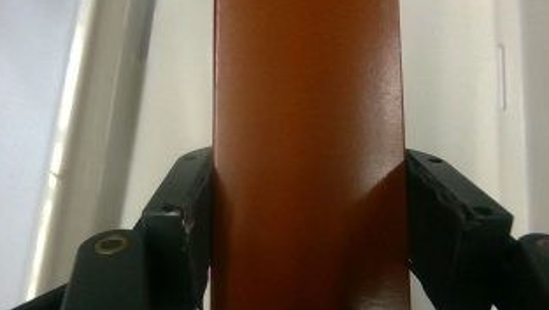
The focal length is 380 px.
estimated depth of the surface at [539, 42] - 19 centimeters
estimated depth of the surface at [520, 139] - 19 centimeters
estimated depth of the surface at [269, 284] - 8 centimeters
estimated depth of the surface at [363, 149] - 8 centimeters
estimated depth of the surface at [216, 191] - 8 centimeters
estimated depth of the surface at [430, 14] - 19 centimeters
